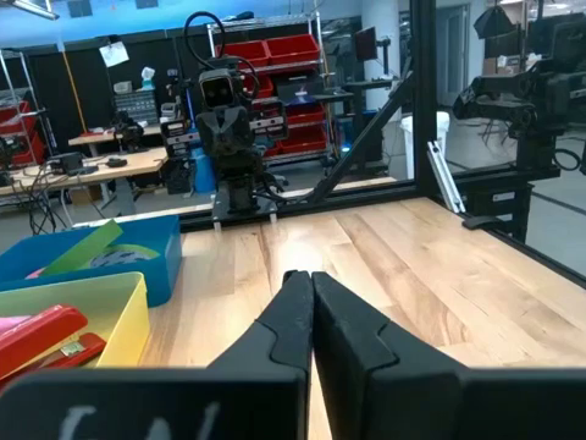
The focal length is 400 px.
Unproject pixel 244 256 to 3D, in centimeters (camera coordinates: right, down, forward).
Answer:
(-7.6, 5.6, 61.3)

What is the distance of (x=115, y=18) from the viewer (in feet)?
14.027

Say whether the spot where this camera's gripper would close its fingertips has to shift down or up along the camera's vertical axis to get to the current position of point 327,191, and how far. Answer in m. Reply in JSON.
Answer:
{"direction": "up", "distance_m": 0.075}

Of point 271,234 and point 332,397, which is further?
point 271,234

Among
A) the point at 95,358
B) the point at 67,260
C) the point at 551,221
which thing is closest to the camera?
the point at 95,358

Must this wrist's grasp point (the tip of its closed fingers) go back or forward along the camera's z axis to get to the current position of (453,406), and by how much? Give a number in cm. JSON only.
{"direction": "back", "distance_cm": 7.3}

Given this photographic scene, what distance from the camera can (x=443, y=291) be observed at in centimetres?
45.7

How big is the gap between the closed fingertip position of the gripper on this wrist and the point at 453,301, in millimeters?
374

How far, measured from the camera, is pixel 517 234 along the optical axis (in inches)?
32.48

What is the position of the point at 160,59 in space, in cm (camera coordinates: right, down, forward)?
(-146.2, -176.8, 429.7)

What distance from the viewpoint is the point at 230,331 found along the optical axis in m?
0.426

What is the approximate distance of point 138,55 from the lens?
4271 mm

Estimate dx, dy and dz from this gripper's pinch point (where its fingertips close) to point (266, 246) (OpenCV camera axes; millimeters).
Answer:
(-49, 23, 531)

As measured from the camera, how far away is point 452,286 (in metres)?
0.464

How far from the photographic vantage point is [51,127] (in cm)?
419.4

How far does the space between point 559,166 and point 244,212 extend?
0.640 m

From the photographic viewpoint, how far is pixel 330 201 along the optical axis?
77.4cm

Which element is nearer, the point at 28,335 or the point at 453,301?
the point at 28,335

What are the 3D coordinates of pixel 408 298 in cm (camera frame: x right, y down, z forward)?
(13.0, 8.9, 45.1)

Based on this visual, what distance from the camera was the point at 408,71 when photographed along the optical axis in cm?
71.4

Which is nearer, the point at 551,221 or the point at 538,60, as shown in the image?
the point at 538,60

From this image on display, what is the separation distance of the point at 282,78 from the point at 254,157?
363.5 centimetres

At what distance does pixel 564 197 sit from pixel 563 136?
2724 mm

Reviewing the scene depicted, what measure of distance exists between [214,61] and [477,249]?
0.476m

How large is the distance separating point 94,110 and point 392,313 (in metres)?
4.673

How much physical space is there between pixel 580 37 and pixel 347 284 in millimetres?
585

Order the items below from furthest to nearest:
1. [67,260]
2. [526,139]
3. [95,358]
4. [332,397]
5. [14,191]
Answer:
[14,191]
[526,139]
[67,260]
[95,358]
[332,397]
